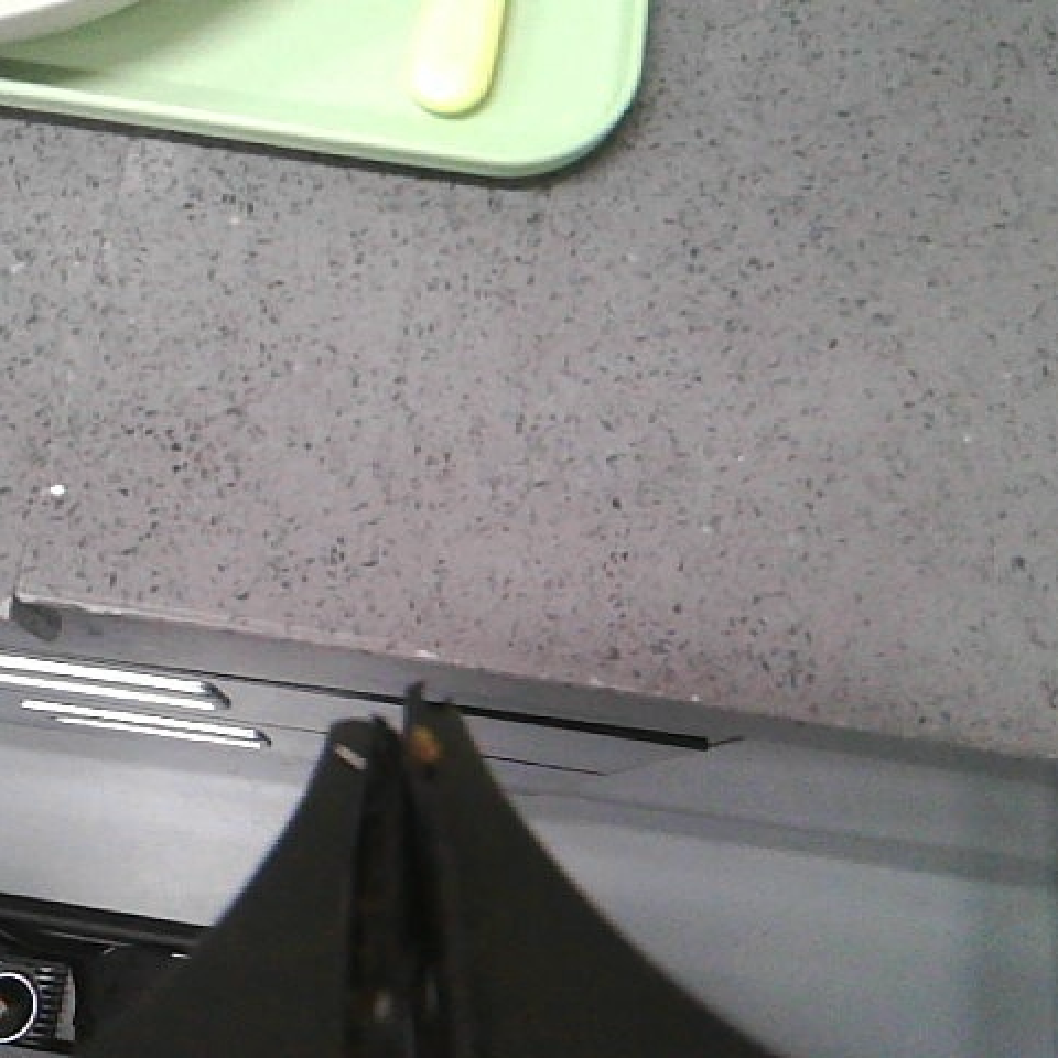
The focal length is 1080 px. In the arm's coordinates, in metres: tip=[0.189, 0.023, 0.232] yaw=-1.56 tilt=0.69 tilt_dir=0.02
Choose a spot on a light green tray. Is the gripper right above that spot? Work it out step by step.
Light green tray: pixel (305, 76)
Going straight down, the gripper lands at: (411, 841)
Offset right in the picture ≈ -0.023 m
Offset up in the picture ≈ 0.196 m
Picture right, in the arm's axes = (cos(yaw), sin(yaw)) = (cos(-1.56), sin(-1.56)) = (0.011, -1.000)
Picture up, in the arm's axes = (-sin(yaw), cos(yaw)) = (1.000, 0.011)
Move = offset right · picture right + offset up · picture up = -0.023 · (0.011, -1.000) + 0.196 · (1.000, 0.011) = (0.196, 0.025) m
New position = tip + move = (0.189, 0.023) + (0.196, 0.025) = (0.385, 0.048) m
Distance to move = √(0.196² + 0.025²) = 0.198 m
Lined up (within 0.02 m)? 0.198 ≥ 0.02, so no
